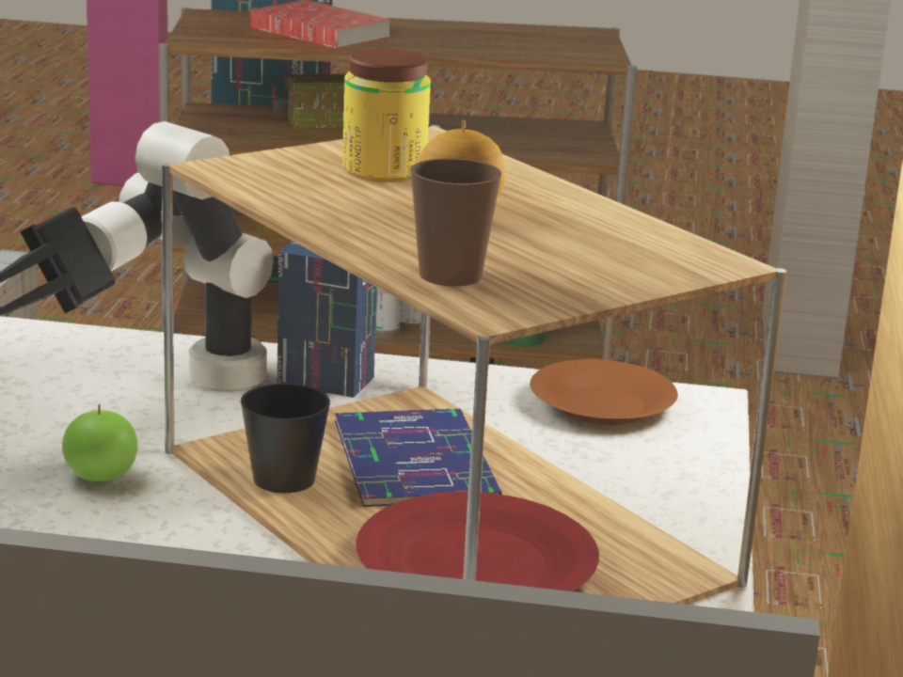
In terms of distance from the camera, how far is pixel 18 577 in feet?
3.85

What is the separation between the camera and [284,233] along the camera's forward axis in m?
1.53

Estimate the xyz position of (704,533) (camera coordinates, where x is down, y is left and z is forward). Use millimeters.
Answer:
(180, -234, 1692)

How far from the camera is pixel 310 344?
6.345 feet

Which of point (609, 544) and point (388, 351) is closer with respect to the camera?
point (609, 544)

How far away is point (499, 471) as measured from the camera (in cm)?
177.7

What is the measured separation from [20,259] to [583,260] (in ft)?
1.88

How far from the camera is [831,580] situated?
2.96 metres

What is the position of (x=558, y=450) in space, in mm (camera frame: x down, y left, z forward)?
(113, -108, 1843)

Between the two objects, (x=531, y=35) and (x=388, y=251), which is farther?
(x=531, y=35)

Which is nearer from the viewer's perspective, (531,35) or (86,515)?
(86,515)

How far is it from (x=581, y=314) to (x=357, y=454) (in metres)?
0.46

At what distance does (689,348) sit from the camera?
387.5 centimetres

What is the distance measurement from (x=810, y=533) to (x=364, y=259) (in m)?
1.82

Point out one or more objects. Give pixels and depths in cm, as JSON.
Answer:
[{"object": "book", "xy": [409, 454], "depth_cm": 178.2}, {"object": "cup", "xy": [453, 218], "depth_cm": 139.5}]

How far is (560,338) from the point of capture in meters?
3.37

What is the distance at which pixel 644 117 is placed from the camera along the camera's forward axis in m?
5.64

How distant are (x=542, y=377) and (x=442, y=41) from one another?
1.36m
